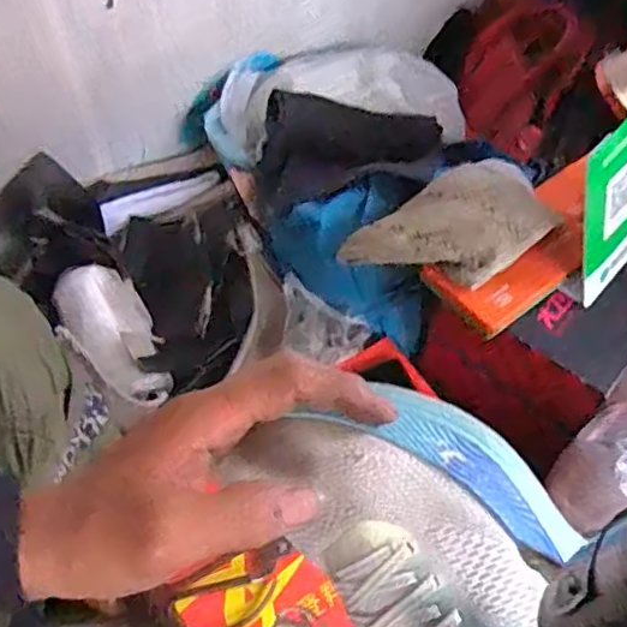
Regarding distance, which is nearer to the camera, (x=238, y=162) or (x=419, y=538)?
(x=419, y=538)

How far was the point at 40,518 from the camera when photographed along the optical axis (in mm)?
273

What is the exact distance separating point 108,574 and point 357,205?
50.3cm

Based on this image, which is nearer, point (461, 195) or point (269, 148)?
point (461, 195)

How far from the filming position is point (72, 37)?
678 millimetres

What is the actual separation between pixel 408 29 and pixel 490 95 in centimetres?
15.3

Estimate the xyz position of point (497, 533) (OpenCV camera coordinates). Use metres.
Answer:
(0.079, 0.095, 0.304)

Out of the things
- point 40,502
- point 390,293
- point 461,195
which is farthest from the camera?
point 390,293

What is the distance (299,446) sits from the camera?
31.1cm

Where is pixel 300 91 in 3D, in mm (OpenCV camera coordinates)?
(-13, -236, 759)

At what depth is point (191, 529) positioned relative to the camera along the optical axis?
0.863 feet

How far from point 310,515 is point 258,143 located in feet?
1.80

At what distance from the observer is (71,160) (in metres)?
0.78

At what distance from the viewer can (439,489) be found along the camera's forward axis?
1.002ft

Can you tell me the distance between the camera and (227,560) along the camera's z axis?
614mm

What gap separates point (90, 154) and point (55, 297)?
173 mm

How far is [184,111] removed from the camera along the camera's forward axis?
0.81 meters

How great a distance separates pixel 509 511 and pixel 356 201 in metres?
0.45

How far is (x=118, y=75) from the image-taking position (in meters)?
0.73

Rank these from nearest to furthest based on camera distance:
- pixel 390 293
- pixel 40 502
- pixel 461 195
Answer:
pixel 40 502 < pixel 461 195 < pixel 390 293

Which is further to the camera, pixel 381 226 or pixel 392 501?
pixel 381 226

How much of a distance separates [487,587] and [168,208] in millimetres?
642

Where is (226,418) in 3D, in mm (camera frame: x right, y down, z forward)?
(-36, 44, 295)
